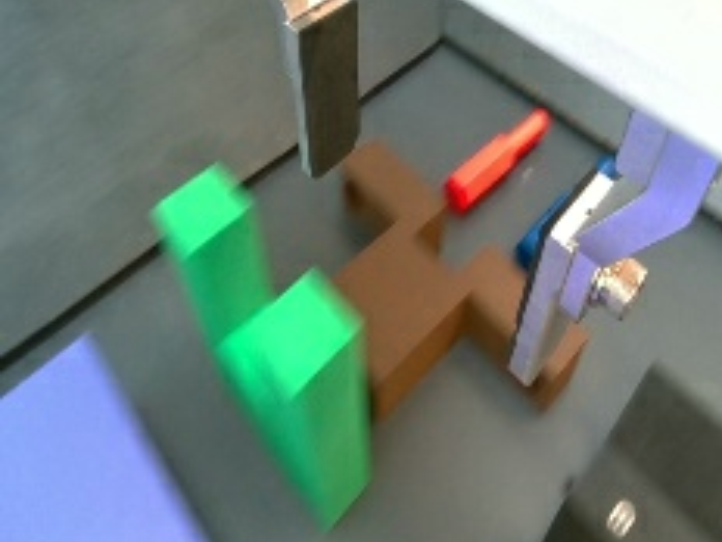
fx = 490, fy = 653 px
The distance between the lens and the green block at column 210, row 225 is 20.3cm.
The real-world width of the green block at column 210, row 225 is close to 3.4cm.
